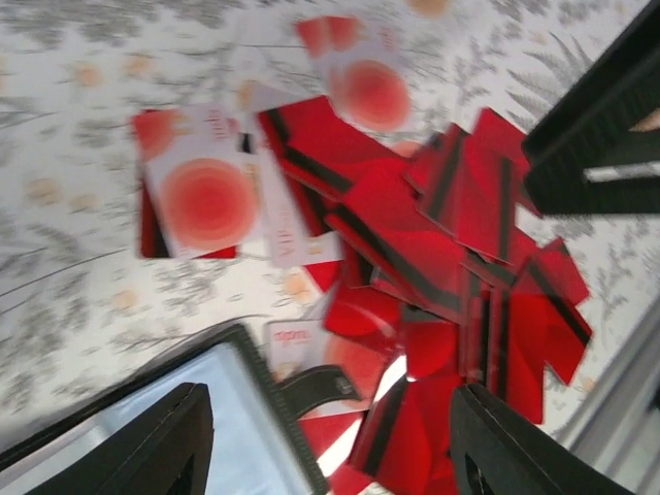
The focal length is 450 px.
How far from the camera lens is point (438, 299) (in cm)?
28.6

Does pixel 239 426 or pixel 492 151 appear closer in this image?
pixel 239 426

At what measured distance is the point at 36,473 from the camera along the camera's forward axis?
19.6 cm

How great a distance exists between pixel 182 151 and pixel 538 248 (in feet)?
0.85

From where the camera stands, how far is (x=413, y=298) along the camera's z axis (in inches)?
10.96

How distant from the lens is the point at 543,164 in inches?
4.65

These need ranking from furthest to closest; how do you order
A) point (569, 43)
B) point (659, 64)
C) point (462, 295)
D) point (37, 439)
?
point (569, 43), point (462, 295), point (37, 439), point (659, 64)

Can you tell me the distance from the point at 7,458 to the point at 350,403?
169 mm

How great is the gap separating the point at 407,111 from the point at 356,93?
4.1cm

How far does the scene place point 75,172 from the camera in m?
0.23

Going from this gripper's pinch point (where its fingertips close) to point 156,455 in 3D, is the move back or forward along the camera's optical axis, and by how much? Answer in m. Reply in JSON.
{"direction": "back", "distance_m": 0.029}

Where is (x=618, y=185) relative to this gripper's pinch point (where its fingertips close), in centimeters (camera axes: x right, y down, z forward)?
(7.2, -5.0, 1.8)

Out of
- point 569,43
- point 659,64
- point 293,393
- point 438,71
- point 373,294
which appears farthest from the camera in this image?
point 569,43

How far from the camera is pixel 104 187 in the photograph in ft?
0.76

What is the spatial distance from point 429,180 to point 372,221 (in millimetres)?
55

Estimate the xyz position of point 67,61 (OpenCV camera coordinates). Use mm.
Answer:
(-142, -101, 237)

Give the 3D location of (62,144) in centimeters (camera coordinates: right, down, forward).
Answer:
(-13.9, -5.3, 22.8)

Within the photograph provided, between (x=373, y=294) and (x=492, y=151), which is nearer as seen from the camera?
(x=373, y=294)

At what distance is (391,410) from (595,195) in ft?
0.62

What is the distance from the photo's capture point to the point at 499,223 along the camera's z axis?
31.8 centimetres

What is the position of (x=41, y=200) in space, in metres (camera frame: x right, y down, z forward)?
(-0.145, -0.024, 0.220)

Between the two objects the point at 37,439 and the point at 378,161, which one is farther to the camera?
the point at 378,161

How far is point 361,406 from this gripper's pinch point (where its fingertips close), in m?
0.18

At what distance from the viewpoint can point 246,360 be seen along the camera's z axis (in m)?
0.24

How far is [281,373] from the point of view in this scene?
24.8 centimetres

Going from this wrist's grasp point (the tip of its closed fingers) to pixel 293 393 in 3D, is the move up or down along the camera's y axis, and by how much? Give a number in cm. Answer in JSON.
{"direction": "down", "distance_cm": 4.6}

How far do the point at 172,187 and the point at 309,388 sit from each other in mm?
136
